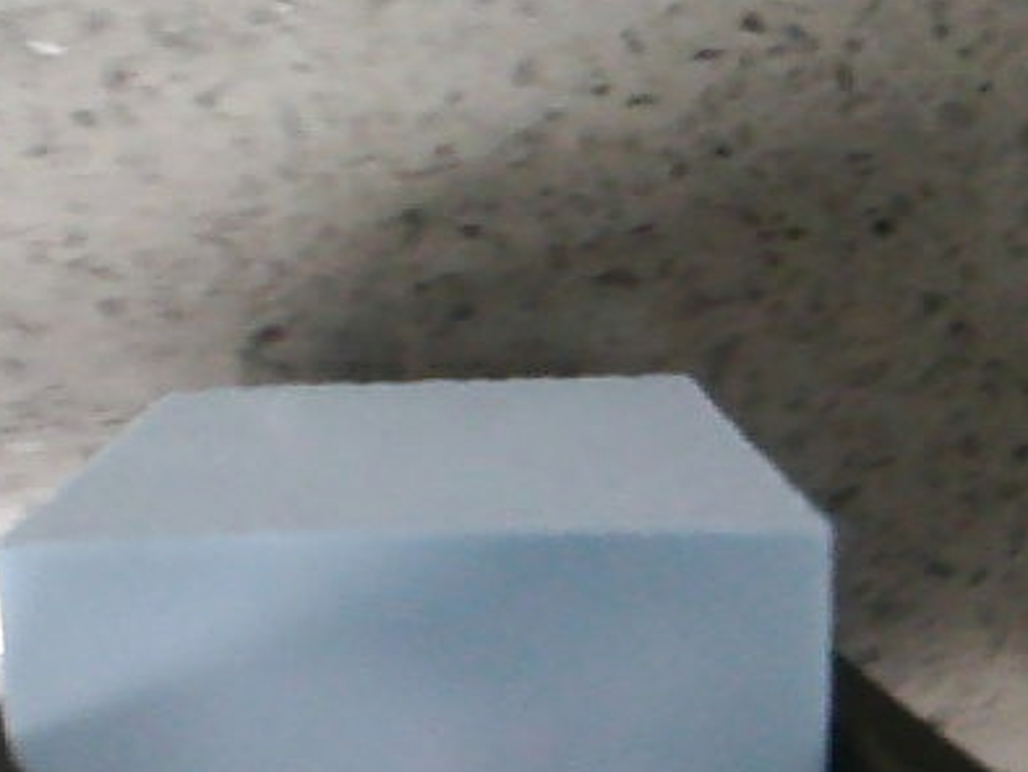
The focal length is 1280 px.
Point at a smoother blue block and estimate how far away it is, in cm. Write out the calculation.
Location: (418, 692)
Opposite edges: (6, 704), (825, 704)
Apparent size = 825 - 6 = 819 px
Physical size ≈ 5.8 cm
Depth = focal length * physical size / apparent size = 1280 * 5.8 / 819 = 9.1 cm
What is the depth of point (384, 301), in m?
0.157
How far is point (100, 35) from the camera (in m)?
0.155
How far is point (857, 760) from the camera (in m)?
0.088
